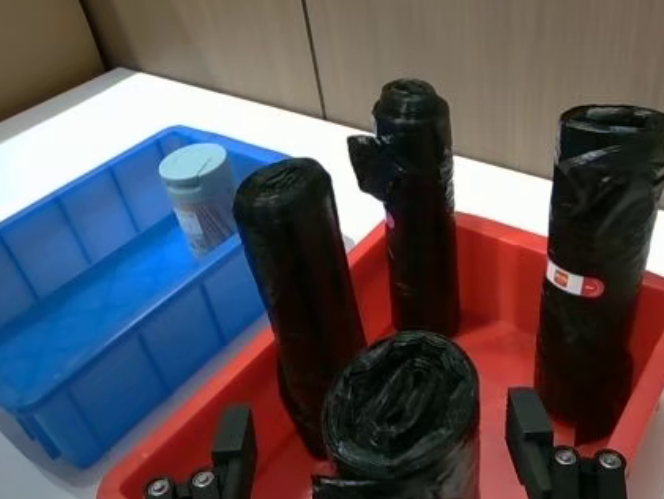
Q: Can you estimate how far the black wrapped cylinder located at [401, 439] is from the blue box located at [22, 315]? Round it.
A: Roughly 0.39 metres.
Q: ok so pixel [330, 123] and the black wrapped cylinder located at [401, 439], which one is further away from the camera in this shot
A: Pixel [330, 123] is further away.
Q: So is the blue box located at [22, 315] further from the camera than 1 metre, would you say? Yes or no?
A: no
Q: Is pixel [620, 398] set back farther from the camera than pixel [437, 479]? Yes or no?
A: yes
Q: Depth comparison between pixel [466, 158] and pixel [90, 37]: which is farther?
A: The farther one is pixel [90, 37].
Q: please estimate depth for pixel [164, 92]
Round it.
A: Around 0.76 metres.
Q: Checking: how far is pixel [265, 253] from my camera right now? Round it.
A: About 0.25 metres from the camera.
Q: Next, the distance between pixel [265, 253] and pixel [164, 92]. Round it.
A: Around 0.58 metres, point to point.
